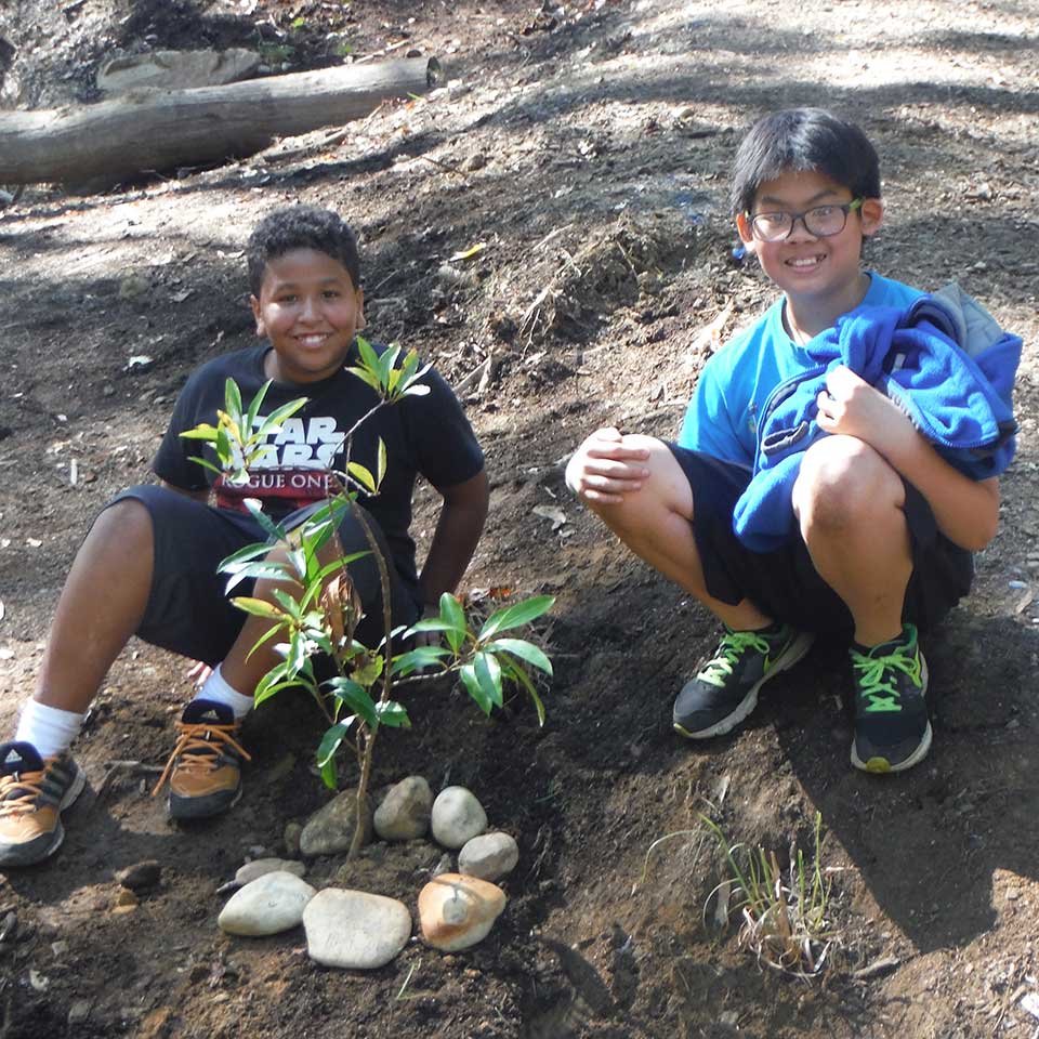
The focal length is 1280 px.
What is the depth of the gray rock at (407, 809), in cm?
282.2
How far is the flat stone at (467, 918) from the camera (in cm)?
254.7
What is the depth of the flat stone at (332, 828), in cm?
284.2
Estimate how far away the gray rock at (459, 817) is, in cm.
278.5
